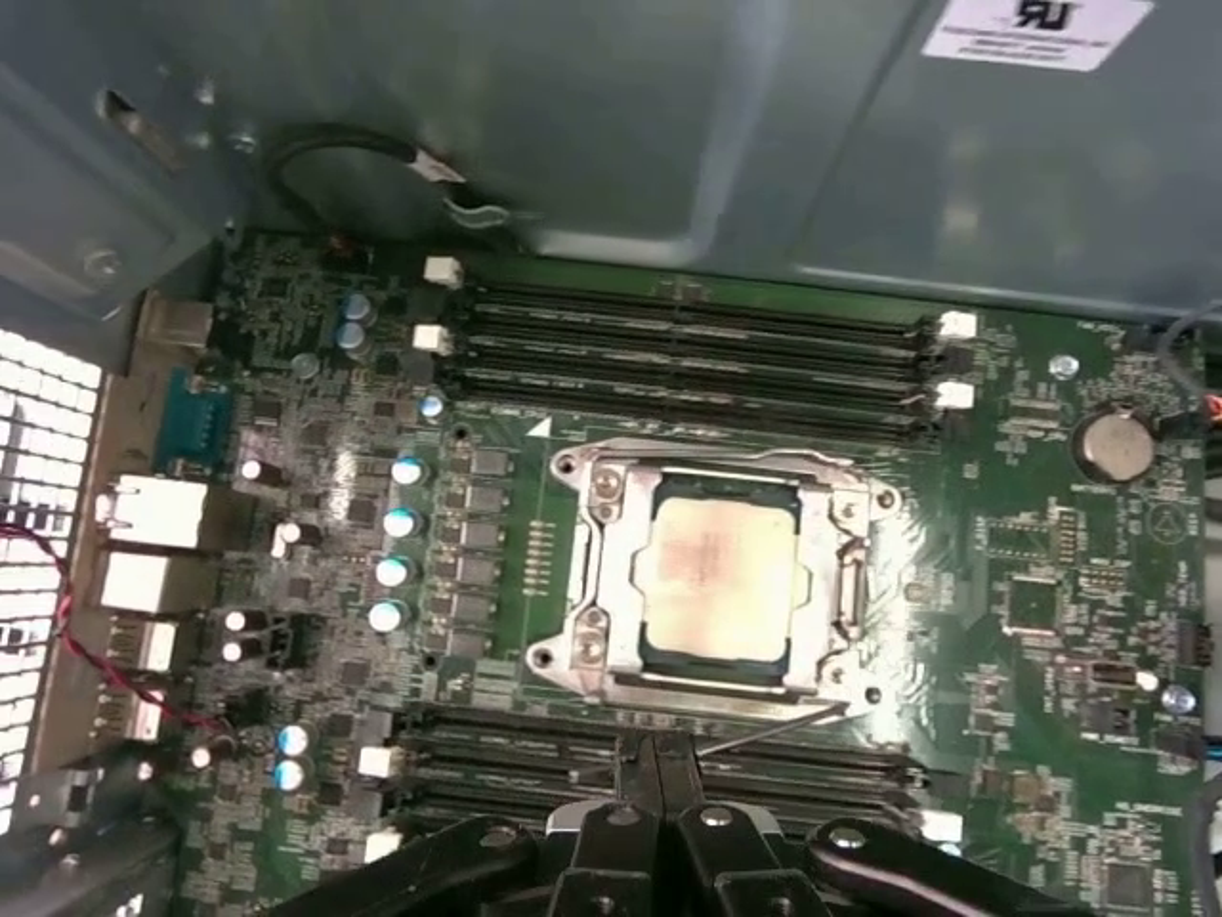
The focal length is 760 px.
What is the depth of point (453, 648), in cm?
20.9
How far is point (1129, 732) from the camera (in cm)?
21.3
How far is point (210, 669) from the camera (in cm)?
21.4
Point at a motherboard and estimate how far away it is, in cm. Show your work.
Pixel: (575, 505)
Edges: (220, 575), (1201, 575)
Size in the image = 1201 - 220 = 981 px
Actual size ≈ 28.7 cm
Depth = focal length · actual size / size in the image = 760 · 28.7 / 981 = 22.2 cm
